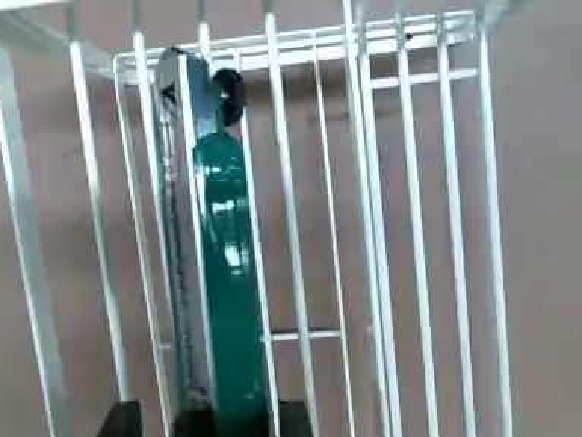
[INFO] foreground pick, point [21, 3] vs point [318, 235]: point [21, 3]
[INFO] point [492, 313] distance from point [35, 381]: 26.2 centimeters
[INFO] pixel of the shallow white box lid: no shallow white box lid visible
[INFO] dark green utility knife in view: yes
